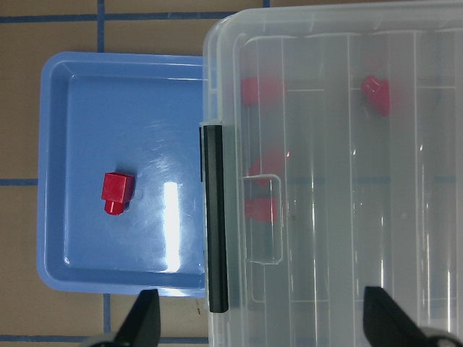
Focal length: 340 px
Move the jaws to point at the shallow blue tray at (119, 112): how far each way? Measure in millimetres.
Roughly 179 millimetres to the left and 110 millimetres up.
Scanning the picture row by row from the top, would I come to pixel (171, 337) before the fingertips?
No.
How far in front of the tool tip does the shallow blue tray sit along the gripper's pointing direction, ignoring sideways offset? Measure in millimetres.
Around 338 millimetres forward.
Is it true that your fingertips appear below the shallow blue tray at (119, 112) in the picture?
Yes.
